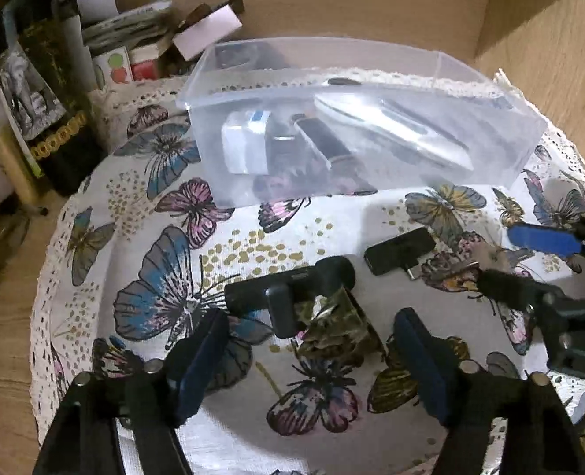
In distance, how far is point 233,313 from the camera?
11.9 centimetres

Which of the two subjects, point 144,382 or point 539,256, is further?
point 539,256

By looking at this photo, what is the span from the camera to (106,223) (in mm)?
156

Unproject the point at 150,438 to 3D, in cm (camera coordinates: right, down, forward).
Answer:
(-3.6, 4.8, 4.5)

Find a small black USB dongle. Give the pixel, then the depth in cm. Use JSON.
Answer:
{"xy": [400, 250], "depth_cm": 13.8}

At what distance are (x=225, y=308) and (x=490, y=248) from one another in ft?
0.547

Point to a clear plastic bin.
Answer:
(510, 151)

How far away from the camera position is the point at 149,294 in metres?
0.125

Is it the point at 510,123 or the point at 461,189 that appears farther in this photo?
the point at 461,189

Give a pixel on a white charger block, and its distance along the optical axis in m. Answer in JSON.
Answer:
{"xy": [244, 142], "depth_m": 0.126}

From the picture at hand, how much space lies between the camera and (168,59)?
0.221 m

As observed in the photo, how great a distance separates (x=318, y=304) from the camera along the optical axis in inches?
4.85

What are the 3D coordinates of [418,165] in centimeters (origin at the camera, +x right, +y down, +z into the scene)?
(8.2, -4.7, 15.9)

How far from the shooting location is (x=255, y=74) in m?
0.245

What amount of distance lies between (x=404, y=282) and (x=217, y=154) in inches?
4.60

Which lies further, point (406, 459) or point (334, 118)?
point (334, 118)

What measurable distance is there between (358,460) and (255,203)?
147 millimetres

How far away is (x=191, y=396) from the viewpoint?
0.229 feet

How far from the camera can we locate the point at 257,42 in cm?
20.2

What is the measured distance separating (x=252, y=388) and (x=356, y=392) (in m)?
0.044
